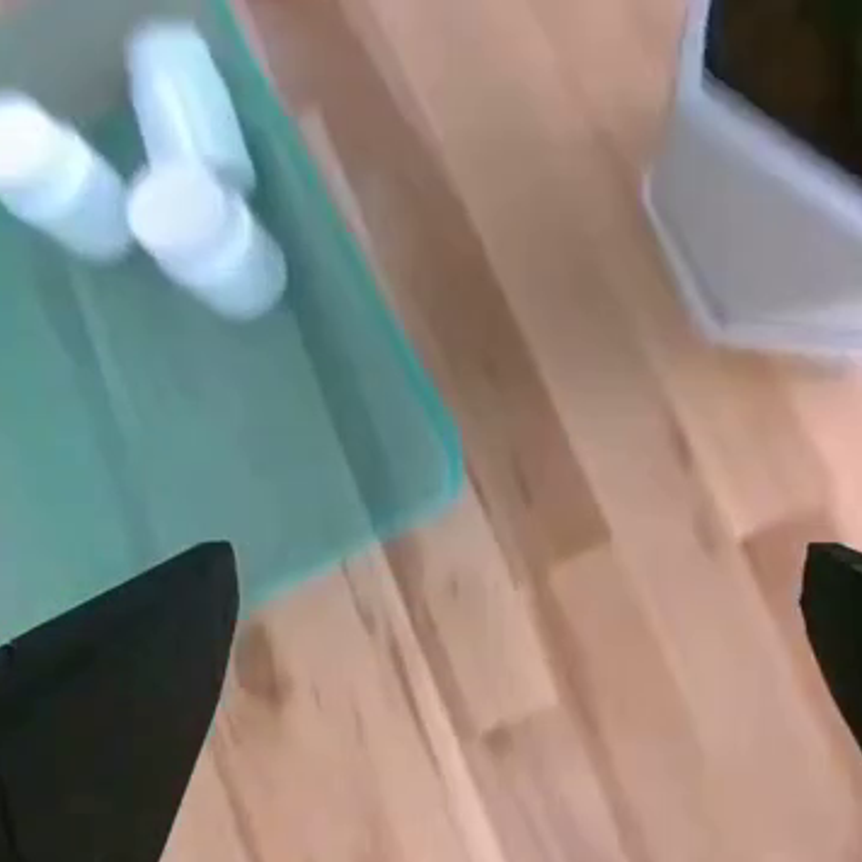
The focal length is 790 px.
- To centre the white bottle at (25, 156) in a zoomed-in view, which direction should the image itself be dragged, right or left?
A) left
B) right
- B) right
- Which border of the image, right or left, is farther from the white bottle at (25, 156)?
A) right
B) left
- A) right
